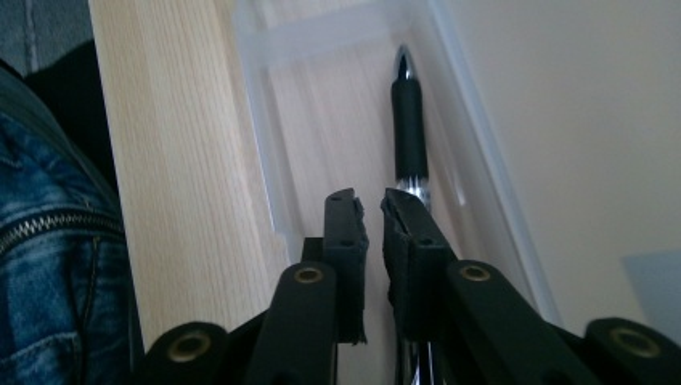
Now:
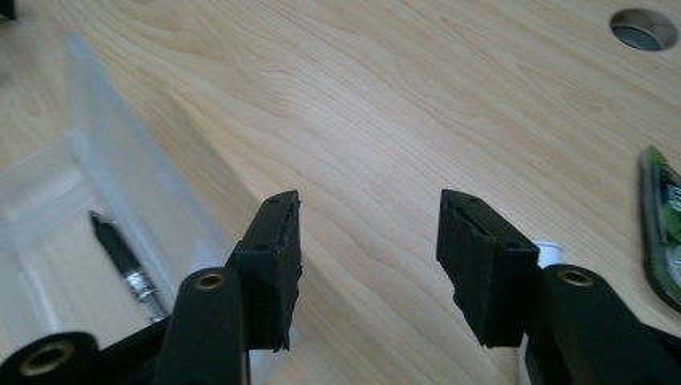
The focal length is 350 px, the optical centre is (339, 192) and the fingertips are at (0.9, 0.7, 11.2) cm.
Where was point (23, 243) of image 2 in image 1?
[279, 60]
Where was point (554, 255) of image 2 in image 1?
out of view
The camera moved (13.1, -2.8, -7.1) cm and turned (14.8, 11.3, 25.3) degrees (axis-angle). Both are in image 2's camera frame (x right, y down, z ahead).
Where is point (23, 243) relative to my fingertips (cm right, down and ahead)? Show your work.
Match in image 1: (279, 60)
Lens distortion: small
Without the rotation = (279, 60) rotated by (-14.8, -11.3, -25.3) degrees = (178, 202)
Shift in x = 178 - 23 = 155 px
Pixels from centre = 178 - 339 = -161 px
Depth = (focal length * move right - pixels from centre * move ahead) / shift = (350 * 13.1 - (-161) * (-7.1)) / 155 = (4585 - 1143.1) / 155 = 3441.9 / 155 = 22.2 cm
Right of the camera ≈ -20.3 cm
Down from the camera ≈ 3.3 cm
Offset = (right, down, depth) - fingertips = (-20.3, 3.3, 22.2) - (0.9, 0.7, 11.2) = (-21.2, 2.6, 11.0) cm
If I closed now, would that point be between the fingertips? no
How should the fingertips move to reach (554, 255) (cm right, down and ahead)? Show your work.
Match in image 1: out of view, so can't triangulate
Estimated depth ≈ 17.6 cm
Right of the camera = (x - centre x) * depth / focal length = (554 - 339) * 17.6 / 350 = 10.8 cm
Down from the camera = (y - centre y) * depth / focal length = (255 - 192) * 17.6 / 350 = 3.2 cm
Offset = (right, down, depth) - fingertips = (10.8, 3.2, 17.6) - (0.9, 0.7, 11.2) = (9.9, 2.5, 6.4) cm
If I closed now, would that point be between the fingertips? no
